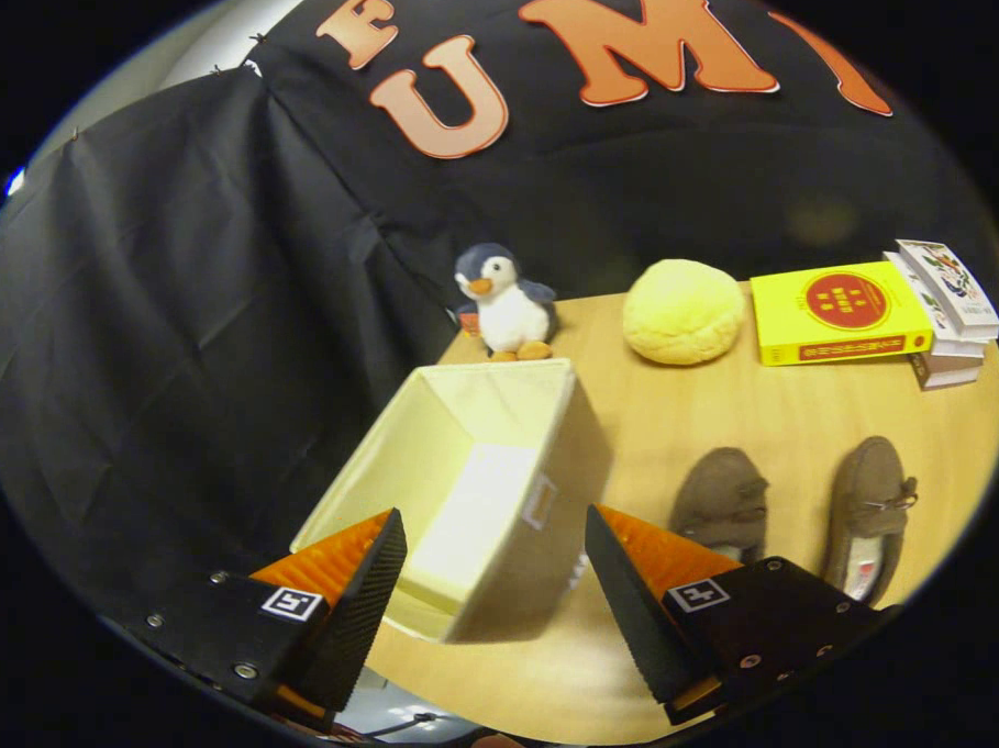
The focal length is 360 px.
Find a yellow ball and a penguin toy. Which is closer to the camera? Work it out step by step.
Yellow ball: at (681, 310), depth: about 38.6 cm
Penguin toy: at (506, 303), depth: about 56.5 cm
Compare the depths: 38.6 < 56.5
Closer: yellow ball
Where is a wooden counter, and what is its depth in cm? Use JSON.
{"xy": [657, 419], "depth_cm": 41.0}
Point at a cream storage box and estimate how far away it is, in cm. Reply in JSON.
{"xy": [461, 473], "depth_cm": 44.1}
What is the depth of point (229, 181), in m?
0.634
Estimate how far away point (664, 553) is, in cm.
9.2
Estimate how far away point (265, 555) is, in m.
0.652
